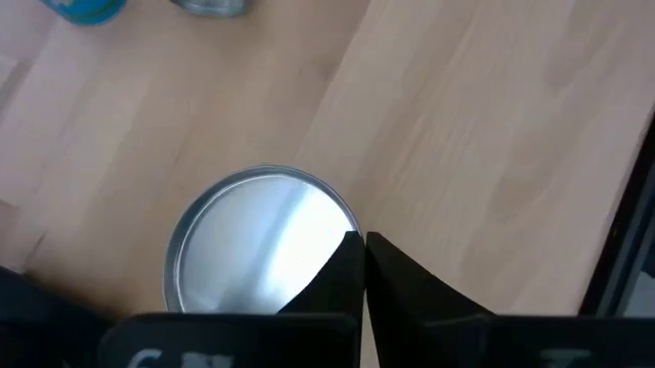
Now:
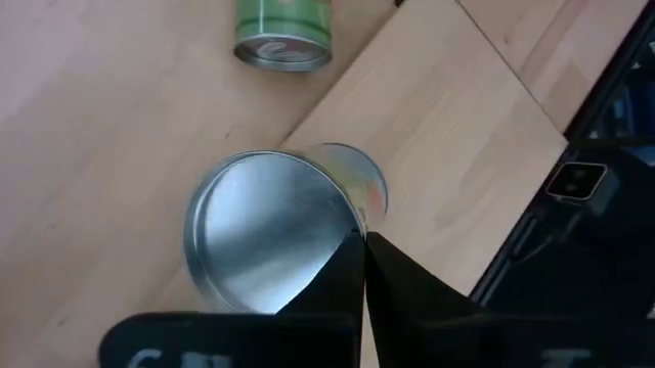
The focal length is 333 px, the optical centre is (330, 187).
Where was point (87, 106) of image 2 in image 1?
[180, 75]
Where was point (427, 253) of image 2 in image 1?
[547, 115]
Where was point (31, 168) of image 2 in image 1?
[152, 135]
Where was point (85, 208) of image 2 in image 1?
[195, 160]
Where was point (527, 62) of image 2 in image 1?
out of view
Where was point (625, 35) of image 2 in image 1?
out of view
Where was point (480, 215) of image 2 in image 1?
[610, 55]
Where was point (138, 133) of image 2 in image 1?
[222, 86]
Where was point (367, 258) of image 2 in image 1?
on the gripper
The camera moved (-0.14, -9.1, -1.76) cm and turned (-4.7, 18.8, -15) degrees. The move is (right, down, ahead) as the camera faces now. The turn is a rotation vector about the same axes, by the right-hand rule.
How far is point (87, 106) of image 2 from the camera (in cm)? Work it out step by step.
In image 1: (180, 75)
Lens distortion: small
Without the rotation = (180, 75) rotated by (4.7, -18.8, 15) degrees = (62, -49)
Shift in y = -49 - 106 = -155 px
Pixels from centre = -49 - 187 = -236 px
Depth = (focal length × move down - pixels from centre × move ahead) / shift = (333 × (-9.1) - (-236) × (-1.76)) / (-155) = (-3030.3 - 415.36) / (-155) = -3445.66 / (-155) = 22.2 cm
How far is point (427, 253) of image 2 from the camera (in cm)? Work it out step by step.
In image 1: (547, 115)
Lens distortion: small
Without the rotation = (547, 115) rotated by (4.7, -18.8, 15) degrees = (430, 137)
Shift in y = 137 - 253 = -116 px
Pixels from centre = 137 - 187 = -50 px
Depth = (focal length × move down - pixels from centre × move ahead) / shift = (333 × (-9.1) - (-50) × (-1.76)) / (-116) = (-3030.3 - 88) / (-116) = -3118.3 / (-116) = 26.9 cm
